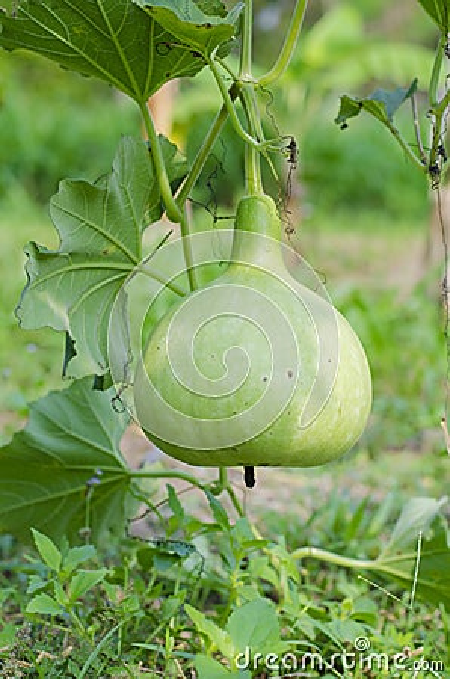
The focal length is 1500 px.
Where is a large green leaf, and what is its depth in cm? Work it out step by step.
Location: (92, 252)
Edges: (71, 373), (141, 141)
Size in the image = √((141 - 71)² + (373 - 141)²) = 242 px
Real size ≈ 22.0 cm
Depth = focal length · real size / size in the image = 1500 · 22.0 / 242 = 136.4 cm
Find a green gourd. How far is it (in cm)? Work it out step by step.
Location: (252, 364)
Edges: (246, 467), (265, 195)
Size in the image = √((265 - 246)² + (467 - 195)²) = 273 px
Real size ≈ 22.5 cm
Depth = focal length · real size / size in the image = 1500 · 22.5 / 273 = 123.6 cm
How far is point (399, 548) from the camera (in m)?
1.64
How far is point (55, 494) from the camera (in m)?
1.60
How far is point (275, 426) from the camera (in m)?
1.22
